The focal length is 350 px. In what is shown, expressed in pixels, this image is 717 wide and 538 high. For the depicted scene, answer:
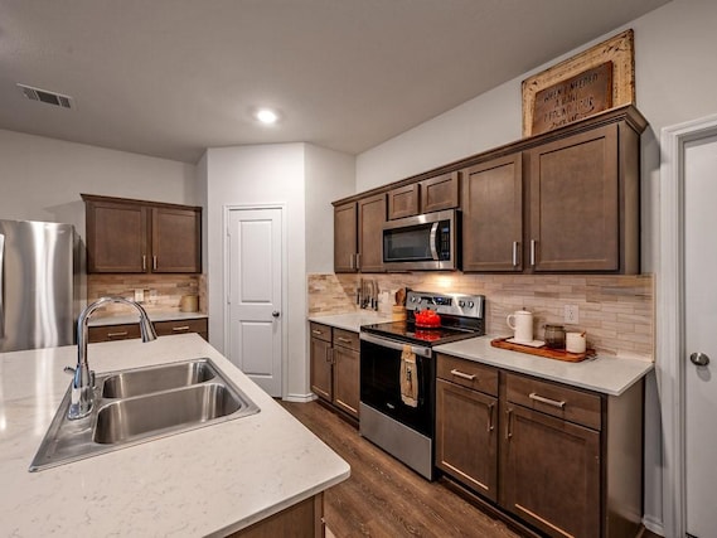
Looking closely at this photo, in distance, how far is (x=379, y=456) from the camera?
263cm

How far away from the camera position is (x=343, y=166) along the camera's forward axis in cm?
415

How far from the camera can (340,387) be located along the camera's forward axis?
129 inches

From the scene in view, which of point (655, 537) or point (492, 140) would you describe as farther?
point (492, 140)

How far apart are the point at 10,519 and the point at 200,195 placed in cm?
400

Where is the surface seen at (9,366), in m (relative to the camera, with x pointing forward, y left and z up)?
(1.87, 1.83, -0.51)

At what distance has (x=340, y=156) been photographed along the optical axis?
413 cm

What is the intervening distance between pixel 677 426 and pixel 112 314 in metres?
4.96

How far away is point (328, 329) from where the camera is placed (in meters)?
3.49

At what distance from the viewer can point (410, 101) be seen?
115 inches

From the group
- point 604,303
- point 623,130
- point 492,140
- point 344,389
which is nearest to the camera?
point 623,130

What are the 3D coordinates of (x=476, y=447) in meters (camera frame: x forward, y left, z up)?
(2.03, -0.69, -1.04)

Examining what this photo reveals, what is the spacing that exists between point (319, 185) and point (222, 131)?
110 cm

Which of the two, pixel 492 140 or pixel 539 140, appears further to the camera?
pixel 492 140

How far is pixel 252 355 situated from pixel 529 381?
291 cm

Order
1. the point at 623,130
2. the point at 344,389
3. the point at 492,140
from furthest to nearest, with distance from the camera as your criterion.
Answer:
the point at 344,389, the point at 492,140, the point at 623,130

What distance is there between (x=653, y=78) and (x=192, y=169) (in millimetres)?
4597

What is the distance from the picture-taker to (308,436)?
42.6 inches

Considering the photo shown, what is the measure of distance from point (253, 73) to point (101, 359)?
2093 mm

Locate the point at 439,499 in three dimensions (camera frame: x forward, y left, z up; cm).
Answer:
(213, -49, -140)

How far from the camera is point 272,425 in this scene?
3.78ft

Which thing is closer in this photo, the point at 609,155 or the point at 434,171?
the point at 609,155

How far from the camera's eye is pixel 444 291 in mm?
3082
